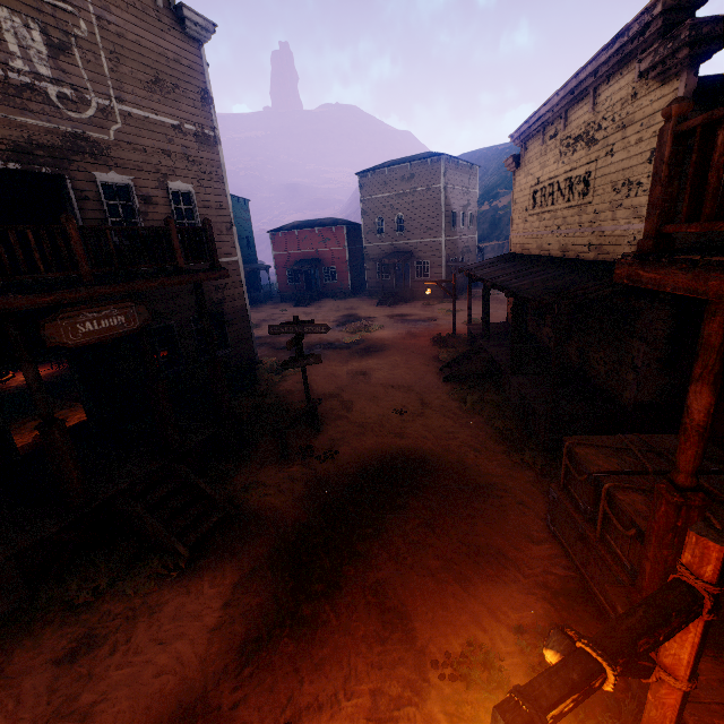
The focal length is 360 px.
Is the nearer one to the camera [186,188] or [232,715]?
[232,715]

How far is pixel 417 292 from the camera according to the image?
32469 mm

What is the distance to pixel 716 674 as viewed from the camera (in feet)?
11.3

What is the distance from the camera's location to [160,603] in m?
5.75

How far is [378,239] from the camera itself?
108ft

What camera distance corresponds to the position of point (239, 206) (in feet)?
130

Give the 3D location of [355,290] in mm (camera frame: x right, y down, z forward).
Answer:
(-655, -7559, 38094)

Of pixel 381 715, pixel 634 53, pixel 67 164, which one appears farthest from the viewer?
pixel 67 164

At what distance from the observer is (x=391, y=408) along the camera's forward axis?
38.7 feet

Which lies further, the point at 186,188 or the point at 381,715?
the point at 186,188

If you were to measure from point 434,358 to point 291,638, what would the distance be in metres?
12.8

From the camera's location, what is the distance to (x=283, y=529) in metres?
7.04

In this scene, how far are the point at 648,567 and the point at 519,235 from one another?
46.6 feet

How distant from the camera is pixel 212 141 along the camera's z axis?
39.4 ft

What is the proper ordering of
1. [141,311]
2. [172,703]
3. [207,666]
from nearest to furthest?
[172,703]
[207,666]
[141,311]

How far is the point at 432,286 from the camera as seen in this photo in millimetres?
31375

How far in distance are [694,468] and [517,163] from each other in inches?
599

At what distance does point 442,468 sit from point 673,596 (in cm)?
653

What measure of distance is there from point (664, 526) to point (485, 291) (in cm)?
1186

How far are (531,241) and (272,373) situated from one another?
11845 mm

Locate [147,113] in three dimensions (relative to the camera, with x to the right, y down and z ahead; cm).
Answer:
(-594, -688, 1003)

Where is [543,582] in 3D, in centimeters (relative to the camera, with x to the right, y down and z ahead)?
(279, 339, 557)

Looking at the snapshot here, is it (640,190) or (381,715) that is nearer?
(381,715)
